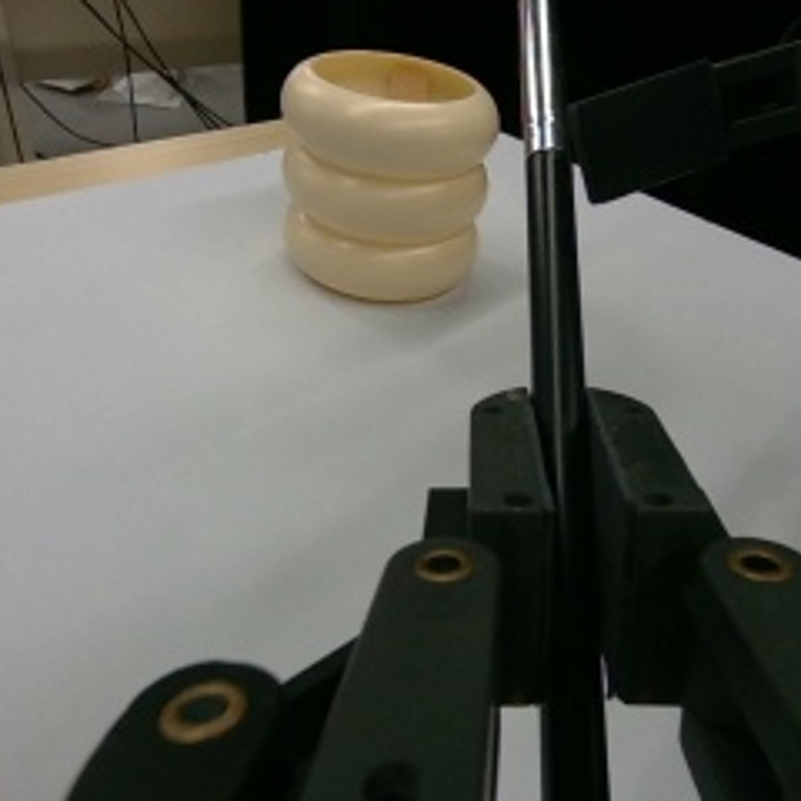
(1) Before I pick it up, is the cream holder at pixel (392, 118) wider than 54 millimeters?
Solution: yes
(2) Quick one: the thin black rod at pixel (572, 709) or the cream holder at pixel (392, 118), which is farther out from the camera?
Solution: cream holder
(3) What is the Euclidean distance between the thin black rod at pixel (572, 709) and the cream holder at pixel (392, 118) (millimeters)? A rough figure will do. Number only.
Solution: 281
